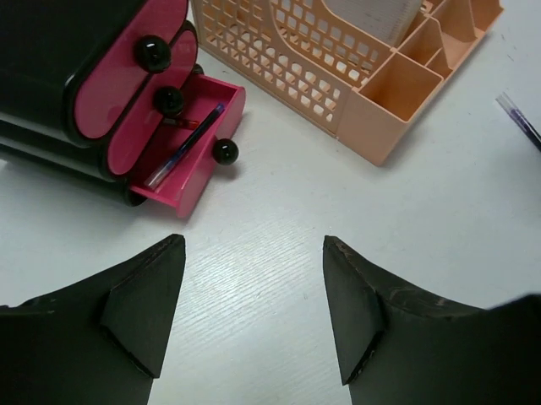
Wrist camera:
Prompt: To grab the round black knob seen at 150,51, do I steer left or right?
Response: left

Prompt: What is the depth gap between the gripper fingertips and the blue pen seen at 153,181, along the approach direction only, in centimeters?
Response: 17.6

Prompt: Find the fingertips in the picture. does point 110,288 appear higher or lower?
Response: lower

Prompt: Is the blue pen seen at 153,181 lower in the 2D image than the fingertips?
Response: no

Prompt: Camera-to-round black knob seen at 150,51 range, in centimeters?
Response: 27.0

